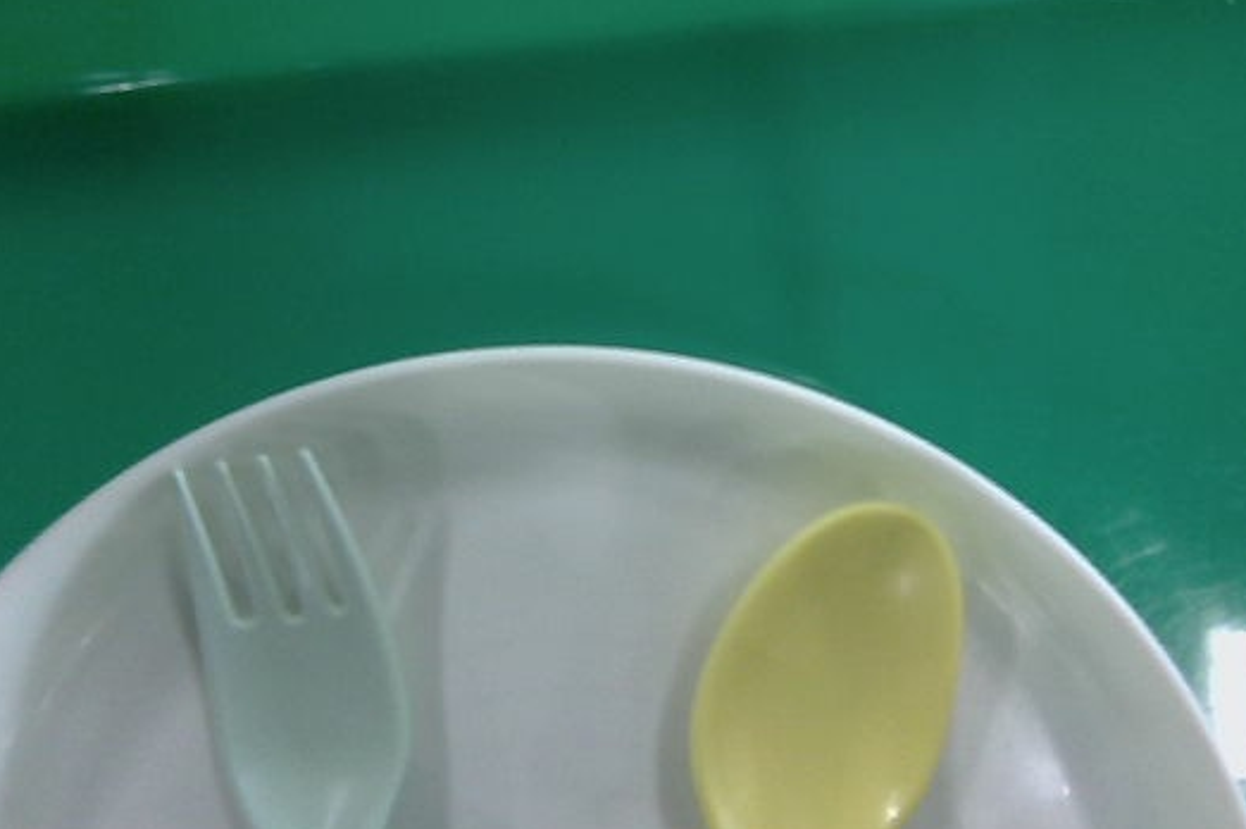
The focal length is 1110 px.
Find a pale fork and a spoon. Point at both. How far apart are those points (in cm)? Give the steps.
Pale fork: at (294, 711), depth ≈ 14.6 cm
Spoon: at (835, 696), depth ≈ 14.7 cm
Offset across the image ≈ 7.2 cm
Depth offset = 14.7 − 14.6 = 0.1 cm
Distance = √(offset across the image² + depth offset²) = √(7.2² + 0.1²) = 7.2 cm
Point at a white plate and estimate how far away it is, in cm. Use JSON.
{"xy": [599, 449], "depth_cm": 14.9}
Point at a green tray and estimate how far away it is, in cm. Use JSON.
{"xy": [623, 160], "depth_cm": 15.3}
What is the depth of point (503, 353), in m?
0.135
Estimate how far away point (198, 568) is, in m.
0.143
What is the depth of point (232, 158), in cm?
15.2
